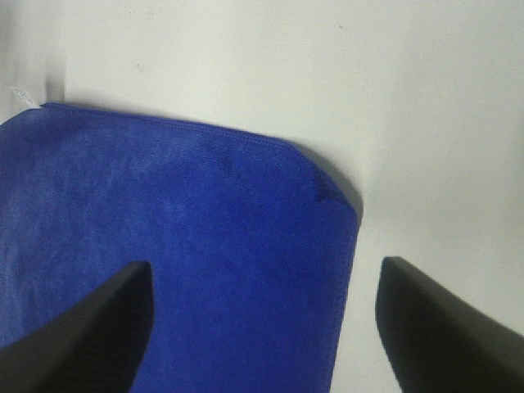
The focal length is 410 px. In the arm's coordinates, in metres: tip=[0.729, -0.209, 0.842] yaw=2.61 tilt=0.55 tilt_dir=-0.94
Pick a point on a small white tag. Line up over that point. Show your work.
Small white tag: pixel (22, 96)
Where the gripper would land: (355, 216)
Offset right in the image ≈ -0.288 m
Offset up in the image ≈ 0.065 m
Image right, in the arm's axes = (cos(yaw), sin(yaw)) = (cos(2.61), sin(2.61)) = (-0.862, 0.507)
Image up, in the arm's axes = (-sin(yaw), cos(yaw)) = (-0.507, -0.862)
Move = offset right · image right + offset up · image up = -0.288 · (-0.862, 0.507) + 0.065 · (-0.507, -0.862) = (0.215, -0.202) m
Goal = tip + move = (0.729, -0.209) + (0.215, -0.202) = (0.944, -0.411) m
Length of the move = √(0.215² + (-0.202)²) = 0.295 m
Lined up before the move (within 0.02 m)? 0.295 ≥ 0.02, so no
